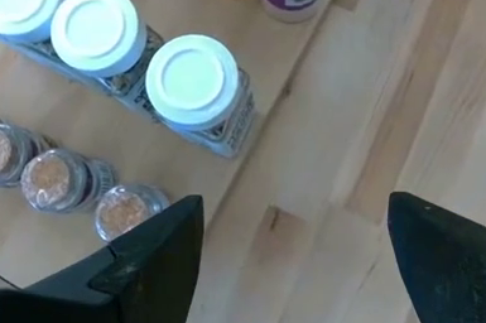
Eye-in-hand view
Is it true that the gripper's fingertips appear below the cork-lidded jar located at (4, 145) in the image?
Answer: yes
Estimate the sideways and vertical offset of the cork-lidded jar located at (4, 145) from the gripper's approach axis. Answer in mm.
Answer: 163 millimetres to the left; 32 millimetres down
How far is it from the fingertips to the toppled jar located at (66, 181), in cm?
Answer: approx. 17.9 centimetres
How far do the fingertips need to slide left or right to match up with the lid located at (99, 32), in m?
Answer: 0.089 metres to the left
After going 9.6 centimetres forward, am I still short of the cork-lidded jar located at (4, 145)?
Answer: yes
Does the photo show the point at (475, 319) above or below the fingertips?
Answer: below
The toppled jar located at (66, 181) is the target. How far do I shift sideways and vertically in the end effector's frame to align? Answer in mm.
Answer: 122 millimetres to the left; 49 millimetres down
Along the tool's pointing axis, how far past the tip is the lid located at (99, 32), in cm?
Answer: approx. 11.3 centimetres
